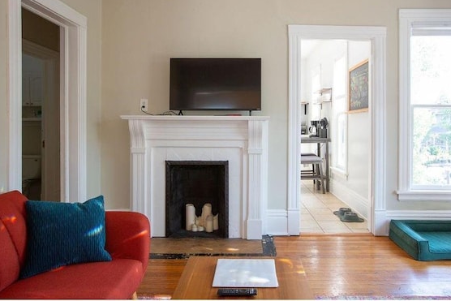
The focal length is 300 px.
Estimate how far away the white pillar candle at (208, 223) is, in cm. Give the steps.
Opposite edges: (208, 214), (209, 232)
Actual size parallel to the image plane ≈ 18.4 cm
Apparent size = sqrt((209 - 208)^2 + (232 - 214)^2) = 18 px
Depth = focal length * actual size / apparent size = 300 * 18.4 / 18 = 306.7 cm
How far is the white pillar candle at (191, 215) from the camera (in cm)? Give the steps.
Opposite edges: (190, 203), (190, 230)
Actual size parallel to the image plane ≈ 28.3 cm
Apparent size = 230 - 203 = 27 px
Depth = focal length * actual size / apparent size = 300 * 28.3 / 27 = 314.4 cm
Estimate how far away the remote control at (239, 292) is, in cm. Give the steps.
Opposite edges: (217, 292), (257, 292)
Actual size parallel to the image plane ≈ 17.6 cm
Apparent size = 257 - 217 = 40 px
Depth = focal length * actual size / apparent size = 300 * 17.6 / 40 = 132.0 cm
